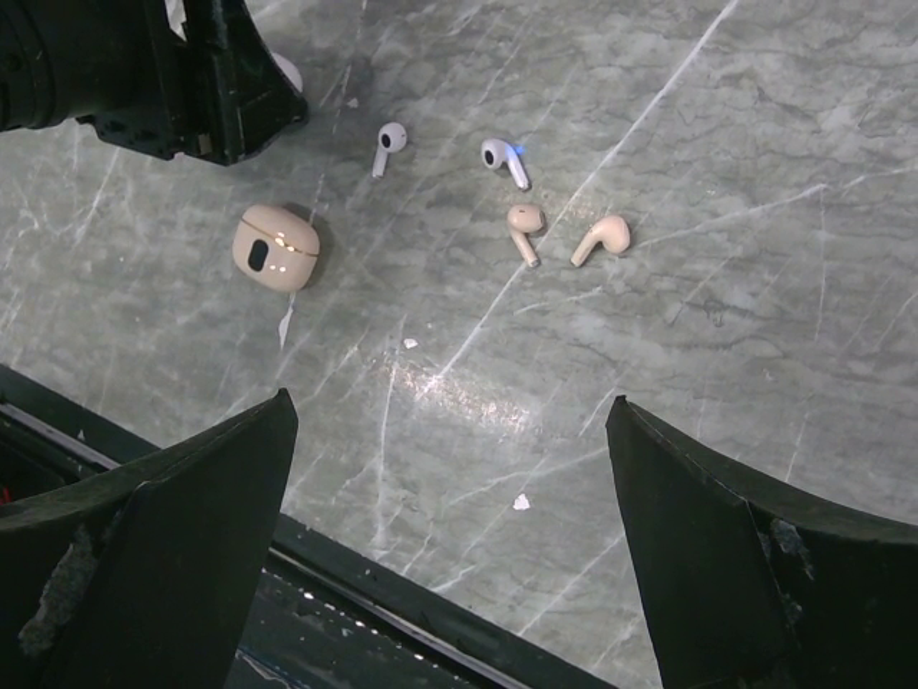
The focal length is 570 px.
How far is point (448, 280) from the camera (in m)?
0.311
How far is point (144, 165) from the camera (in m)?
0.385
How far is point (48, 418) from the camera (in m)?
0.441
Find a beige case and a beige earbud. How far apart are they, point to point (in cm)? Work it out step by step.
Beige case: at (276, 244), depth ~ 32.0 cm
Beige earbud: at (610, 230), depth ~ 26.7 cm
Difference across the image ~ 17.7 cm
Depth difference = 32.0 - 26.7 = 5.3 cm
Distance = sqrt(difference across the image**2 + depth difference**2) = sqrt(17.7**2 + 5.3**2) = 18.5 cm
